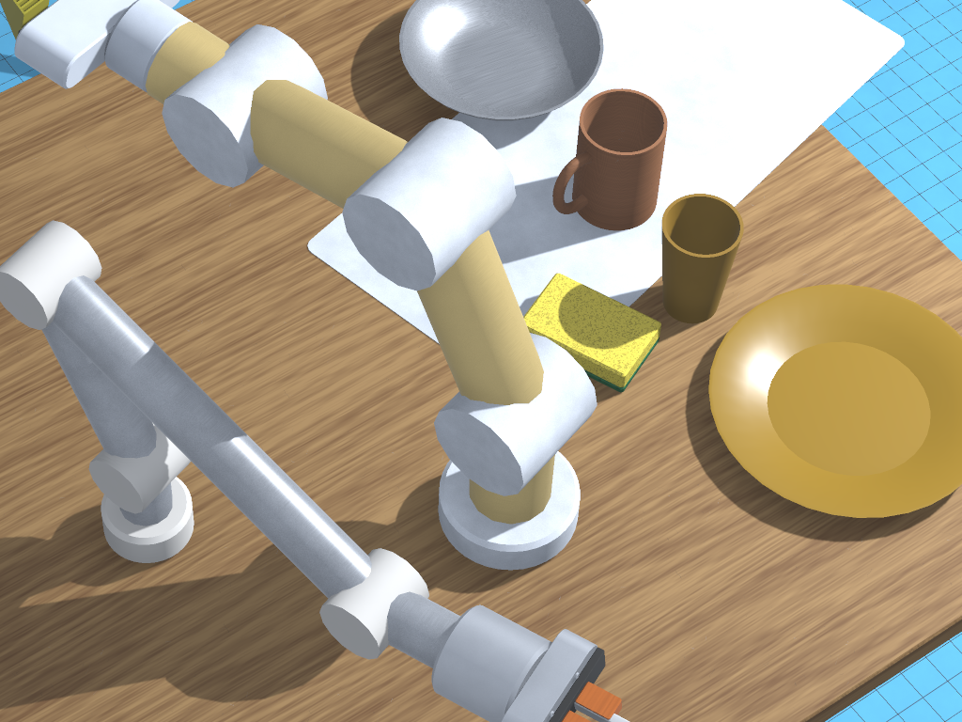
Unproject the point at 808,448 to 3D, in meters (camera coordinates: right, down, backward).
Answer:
(0.270, 0.072, -2.188)

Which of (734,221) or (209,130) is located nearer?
(209,130)

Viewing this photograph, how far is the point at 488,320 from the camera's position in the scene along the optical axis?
1.943 metres

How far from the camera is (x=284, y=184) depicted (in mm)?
2340

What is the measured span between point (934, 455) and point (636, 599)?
28.5cm

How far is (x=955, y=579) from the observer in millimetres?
2124

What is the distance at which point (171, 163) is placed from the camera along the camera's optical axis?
235.0cm

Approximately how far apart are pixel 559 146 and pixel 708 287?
9.38 inches

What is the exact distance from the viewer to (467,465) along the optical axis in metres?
2.036

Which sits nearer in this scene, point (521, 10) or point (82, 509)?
point (82, 509)

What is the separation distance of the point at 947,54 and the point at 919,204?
0.270 meters

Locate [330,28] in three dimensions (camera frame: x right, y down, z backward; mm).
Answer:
(-139, -306, -2452)

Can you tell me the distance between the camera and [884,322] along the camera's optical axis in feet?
7.410

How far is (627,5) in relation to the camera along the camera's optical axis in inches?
97.70

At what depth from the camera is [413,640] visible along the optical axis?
74.47 inches

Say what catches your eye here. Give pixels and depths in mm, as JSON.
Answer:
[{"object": "sponge", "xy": [594, 330], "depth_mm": 2225}, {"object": "cup", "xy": [698, 255], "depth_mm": 2177}]

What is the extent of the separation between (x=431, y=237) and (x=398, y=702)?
1.286 feet

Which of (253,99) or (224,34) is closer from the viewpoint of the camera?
(253,99)
